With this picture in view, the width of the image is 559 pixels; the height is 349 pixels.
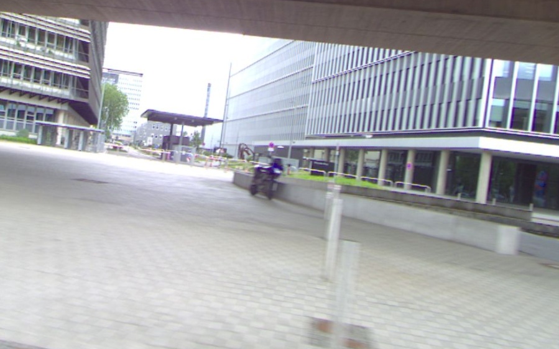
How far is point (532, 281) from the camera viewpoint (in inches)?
375

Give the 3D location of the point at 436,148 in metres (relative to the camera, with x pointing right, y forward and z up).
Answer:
(14.77, 64.03, 2.54)

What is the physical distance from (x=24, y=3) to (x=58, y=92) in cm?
4268

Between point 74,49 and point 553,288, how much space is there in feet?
233

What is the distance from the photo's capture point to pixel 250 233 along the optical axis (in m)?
10.0

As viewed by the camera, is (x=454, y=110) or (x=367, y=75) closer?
(x=454, y=110)

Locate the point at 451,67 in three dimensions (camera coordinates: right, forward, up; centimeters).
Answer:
(1577, 6234, 981)

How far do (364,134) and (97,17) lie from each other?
5273 cm

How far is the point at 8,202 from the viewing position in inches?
379

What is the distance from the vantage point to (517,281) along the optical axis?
9194mm

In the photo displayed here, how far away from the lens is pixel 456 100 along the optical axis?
2402 inches

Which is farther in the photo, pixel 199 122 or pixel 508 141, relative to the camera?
pixel 199 122

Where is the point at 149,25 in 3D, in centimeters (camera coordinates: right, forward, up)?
(-674, 3108, 747)

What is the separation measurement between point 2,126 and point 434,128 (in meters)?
42.9

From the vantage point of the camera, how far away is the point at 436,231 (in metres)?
13.5

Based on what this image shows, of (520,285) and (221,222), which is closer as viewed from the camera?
(520,285)

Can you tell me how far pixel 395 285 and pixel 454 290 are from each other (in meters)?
0.76

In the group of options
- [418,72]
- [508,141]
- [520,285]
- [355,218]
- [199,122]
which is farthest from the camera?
[199,122]

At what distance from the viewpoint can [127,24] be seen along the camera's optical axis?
31.3m

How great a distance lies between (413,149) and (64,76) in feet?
133

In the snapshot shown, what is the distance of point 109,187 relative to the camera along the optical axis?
15136 millimetres

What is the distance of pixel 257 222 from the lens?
38.4 feet

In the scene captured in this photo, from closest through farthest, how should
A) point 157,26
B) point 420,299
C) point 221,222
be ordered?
point 420,299 < point 221,222 < point 157,26
